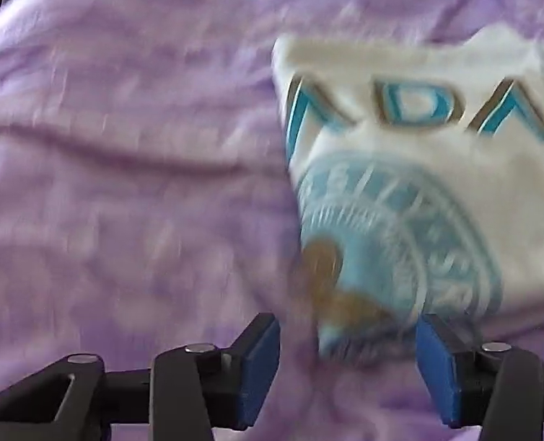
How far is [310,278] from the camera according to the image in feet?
0.926

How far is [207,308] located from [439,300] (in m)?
0.112

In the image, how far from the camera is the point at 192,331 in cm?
25.1

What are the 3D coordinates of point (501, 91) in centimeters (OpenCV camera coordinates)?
(16.9, -9.7, 36.6)

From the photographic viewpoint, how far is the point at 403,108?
36.7 centimetres

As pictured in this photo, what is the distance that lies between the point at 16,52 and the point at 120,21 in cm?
11.6

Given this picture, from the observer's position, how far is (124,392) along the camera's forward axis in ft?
0.305

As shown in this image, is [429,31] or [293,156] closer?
[293,156]

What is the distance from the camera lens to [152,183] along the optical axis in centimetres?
35.2

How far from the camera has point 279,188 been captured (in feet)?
1.142

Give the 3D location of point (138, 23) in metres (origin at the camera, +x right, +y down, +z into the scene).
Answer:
(-0.147, -0.206, 0.534)

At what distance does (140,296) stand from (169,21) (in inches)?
15.26

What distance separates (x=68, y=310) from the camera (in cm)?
24.6

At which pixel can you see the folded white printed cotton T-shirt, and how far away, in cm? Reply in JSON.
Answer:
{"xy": [478, 178], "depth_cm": 29.4}

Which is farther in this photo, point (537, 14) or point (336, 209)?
point (537, 14)

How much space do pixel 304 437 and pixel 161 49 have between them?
0.405 meters

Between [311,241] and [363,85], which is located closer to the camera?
[311,241]

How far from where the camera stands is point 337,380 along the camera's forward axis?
0.255m
